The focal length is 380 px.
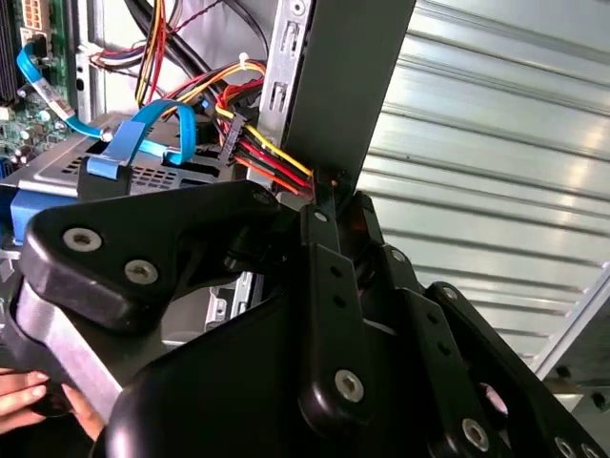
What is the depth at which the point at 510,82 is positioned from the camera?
12.88 inches

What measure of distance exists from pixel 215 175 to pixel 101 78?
0.430 feet

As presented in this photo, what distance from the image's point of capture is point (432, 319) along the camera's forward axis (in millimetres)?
95

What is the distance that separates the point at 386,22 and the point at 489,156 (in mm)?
269

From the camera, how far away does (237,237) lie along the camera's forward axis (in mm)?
107

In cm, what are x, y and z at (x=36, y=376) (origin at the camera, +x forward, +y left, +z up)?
(40.5, 29.0, -16.2)

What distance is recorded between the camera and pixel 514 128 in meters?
0.35

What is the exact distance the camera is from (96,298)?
6.5 cm

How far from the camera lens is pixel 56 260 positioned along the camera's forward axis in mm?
64

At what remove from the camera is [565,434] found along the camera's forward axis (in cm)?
8.1

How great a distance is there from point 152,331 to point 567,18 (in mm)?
385

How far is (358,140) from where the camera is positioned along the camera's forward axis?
0.530 ft

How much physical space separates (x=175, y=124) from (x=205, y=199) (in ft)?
0.77

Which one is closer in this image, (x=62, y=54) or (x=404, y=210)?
(x=62, y=54)

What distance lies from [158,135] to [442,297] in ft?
0.75

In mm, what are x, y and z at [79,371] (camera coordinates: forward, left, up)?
(66, 40, -26)

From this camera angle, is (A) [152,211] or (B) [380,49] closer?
(A) [152,211]

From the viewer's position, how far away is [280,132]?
0.16 metres

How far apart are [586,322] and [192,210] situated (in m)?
0.57

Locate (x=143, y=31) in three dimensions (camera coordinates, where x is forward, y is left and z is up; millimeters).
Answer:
(241, 103, 126)

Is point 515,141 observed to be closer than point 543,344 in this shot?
Yes

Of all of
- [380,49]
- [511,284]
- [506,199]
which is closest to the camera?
[380,49]

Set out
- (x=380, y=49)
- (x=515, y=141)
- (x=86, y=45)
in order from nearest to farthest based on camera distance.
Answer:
(x=380, y=49) < (x=86, y=45) < (x=515, y=141)
